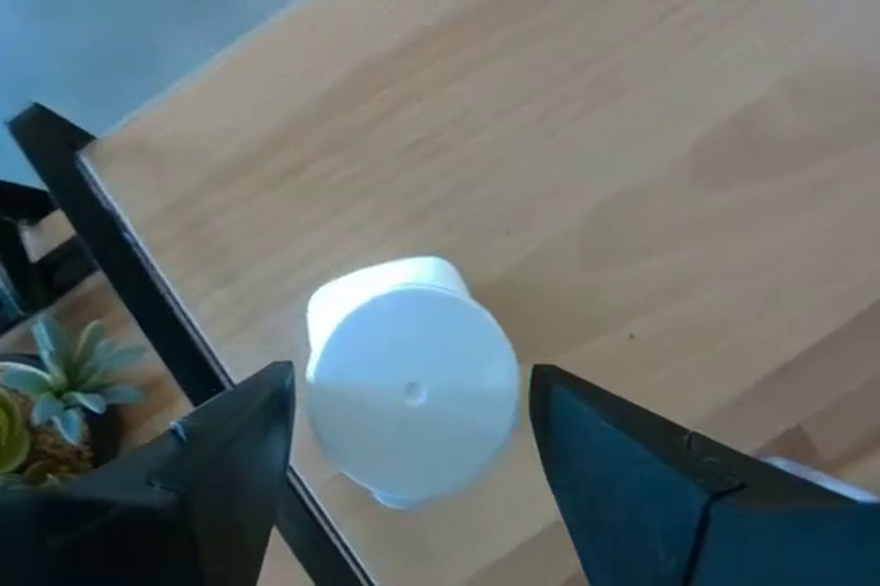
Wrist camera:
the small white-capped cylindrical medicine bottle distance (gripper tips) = 1.5 centimetres
